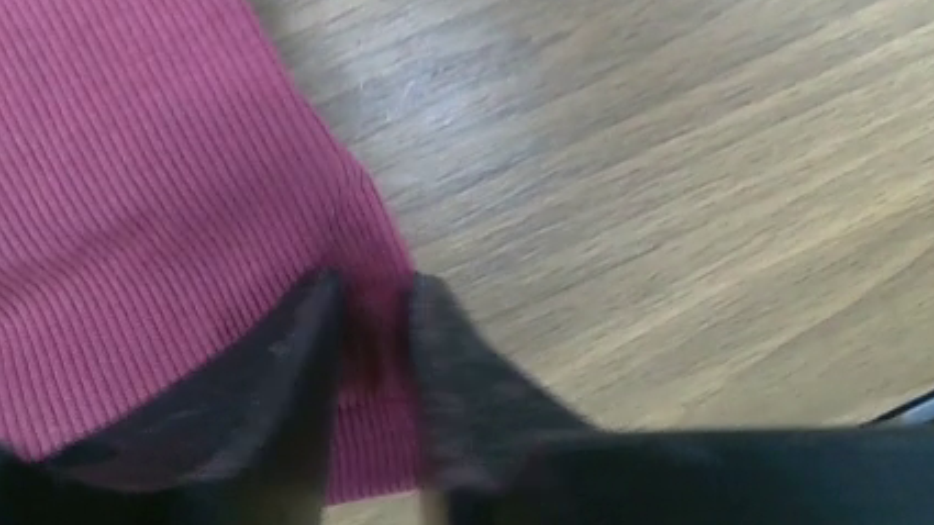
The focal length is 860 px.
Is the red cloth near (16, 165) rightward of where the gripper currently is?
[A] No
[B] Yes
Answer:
A
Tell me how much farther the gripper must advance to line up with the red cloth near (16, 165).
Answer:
7 millimeters
